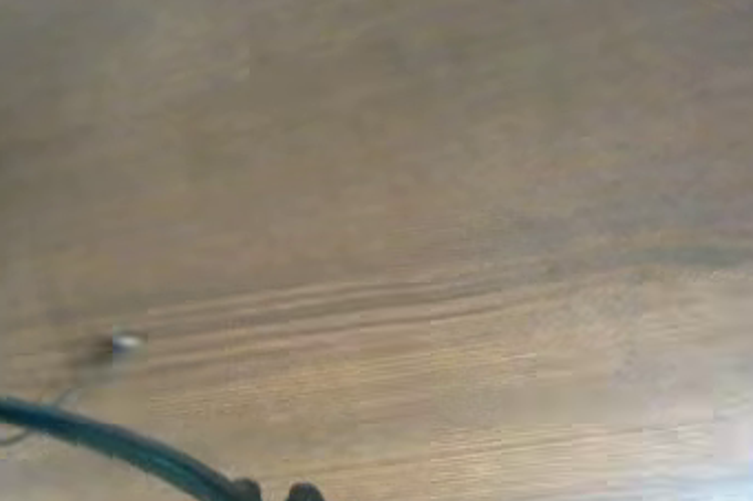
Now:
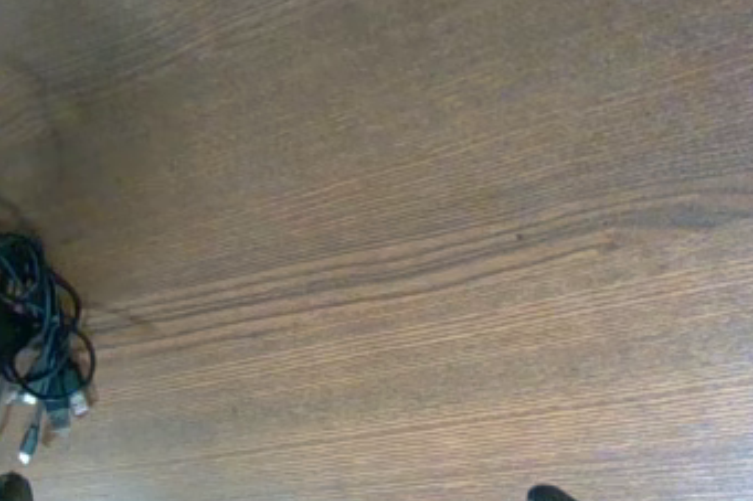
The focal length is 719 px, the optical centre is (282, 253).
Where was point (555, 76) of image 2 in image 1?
[587, 122]
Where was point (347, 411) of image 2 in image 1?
[369, 437]
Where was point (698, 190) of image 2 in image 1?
[718, 232]
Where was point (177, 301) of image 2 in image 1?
[187, 317]
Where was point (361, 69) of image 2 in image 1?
[401, 101]
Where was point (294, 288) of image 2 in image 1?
[319, 308]
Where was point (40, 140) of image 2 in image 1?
[46, 144]
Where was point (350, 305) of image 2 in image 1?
[377, 327]
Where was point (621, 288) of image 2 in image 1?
[649, 319]
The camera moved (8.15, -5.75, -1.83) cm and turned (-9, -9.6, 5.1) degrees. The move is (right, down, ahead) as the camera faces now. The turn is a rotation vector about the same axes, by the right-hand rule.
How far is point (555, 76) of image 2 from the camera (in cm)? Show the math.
Match in image 1: (587, 122)
Lens distortion: small
Corrected for the turn = (587, 122) rotated by (9, 9.6, -5.1) degrees = (741, -55)
Parallax in x = 741 - 555 = 186 px
Pixels from centre = 741 - 282 = 459 px
Depth = (focal length * move right - pixels from centre * move ahead) / parallax = (719 * 8.15 - 459 * (-1.83)) / 186 = (5859.85 - (-839.97)) / 186 = 6699.82 / 186 = 36.0 cm
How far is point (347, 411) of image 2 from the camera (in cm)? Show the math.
Match in image 1: (369, 437)
Lens distortion: small
Corrected for the turn = (369, 437) rotated by (9, 9.6, -5.1) degrees = (502, 311)
Parallax in x = 502 - 347 = 155 px
Pixels from centre = 502 - 282 = 220 px
Depth = (focal length * move right - pixels from centre * move ahead) / parallax = (719 * 8.15 - 220 * (-1.83)) / 155 = (5859.85 - (-402.6)) / 155 = 6262.45 / 155 = 40.4 cm
